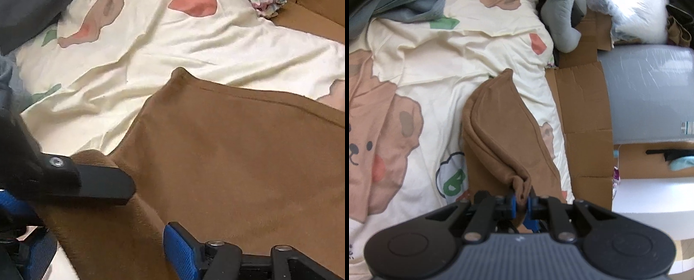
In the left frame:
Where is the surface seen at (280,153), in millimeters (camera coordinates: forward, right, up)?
(294, 107, -12)

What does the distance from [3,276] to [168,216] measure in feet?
0.68

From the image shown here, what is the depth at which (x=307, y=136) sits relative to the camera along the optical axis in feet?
0.99

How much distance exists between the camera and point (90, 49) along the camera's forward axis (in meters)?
0.45

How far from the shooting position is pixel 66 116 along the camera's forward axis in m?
0.37

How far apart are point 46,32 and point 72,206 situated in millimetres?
508

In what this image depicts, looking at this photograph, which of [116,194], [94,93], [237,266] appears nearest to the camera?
[237,266]

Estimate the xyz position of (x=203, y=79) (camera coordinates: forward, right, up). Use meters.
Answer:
(0.390, 0.040, 0.077)

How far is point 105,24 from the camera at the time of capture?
1.663ft

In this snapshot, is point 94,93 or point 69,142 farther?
point 94,93

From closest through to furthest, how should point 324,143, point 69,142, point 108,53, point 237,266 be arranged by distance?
point 237,266, point 324,143, point 69,142, point 108,53

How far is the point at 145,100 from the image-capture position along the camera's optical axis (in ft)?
1.24

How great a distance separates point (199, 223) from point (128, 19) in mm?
377

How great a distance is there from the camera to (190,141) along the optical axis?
31.1 centimetres

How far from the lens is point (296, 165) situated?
0.28 metres

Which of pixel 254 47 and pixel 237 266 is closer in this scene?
pixel 237 266

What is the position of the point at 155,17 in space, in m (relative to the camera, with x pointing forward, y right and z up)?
(0.467, -0.022, 0.195)

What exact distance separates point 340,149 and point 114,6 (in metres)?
0.44

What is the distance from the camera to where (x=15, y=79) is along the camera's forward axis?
1.253 ft

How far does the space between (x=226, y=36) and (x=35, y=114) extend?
0.29 metres

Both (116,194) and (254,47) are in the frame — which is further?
(254,47)

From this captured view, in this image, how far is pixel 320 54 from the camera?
0.41 metres

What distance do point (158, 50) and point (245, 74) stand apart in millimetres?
129
